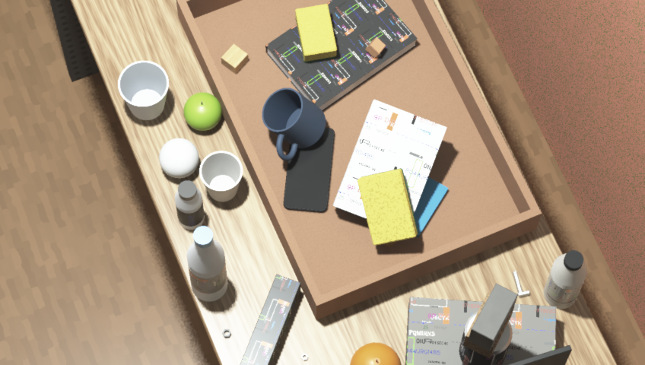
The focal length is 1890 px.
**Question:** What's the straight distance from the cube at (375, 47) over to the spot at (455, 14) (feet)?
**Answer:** 3.2 ft

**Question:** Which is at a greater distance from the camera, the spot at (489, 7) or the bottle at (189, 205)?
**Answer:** the spot at (489, 7)

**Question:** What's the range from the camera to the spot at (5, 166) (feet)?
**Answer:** 13.1 ft

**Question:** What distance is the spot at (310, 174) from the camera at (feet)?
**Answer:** 10.4 ft

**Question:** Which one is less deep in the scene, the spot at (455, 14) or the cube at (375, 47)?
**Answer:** the cube at (375, 47)

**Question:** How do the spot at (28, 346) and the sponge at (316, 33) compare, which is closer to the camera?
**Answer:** the sponge at (316, 33)

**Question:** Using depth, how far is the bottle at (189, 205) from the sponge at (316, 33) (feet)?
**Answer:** 1.3 ft

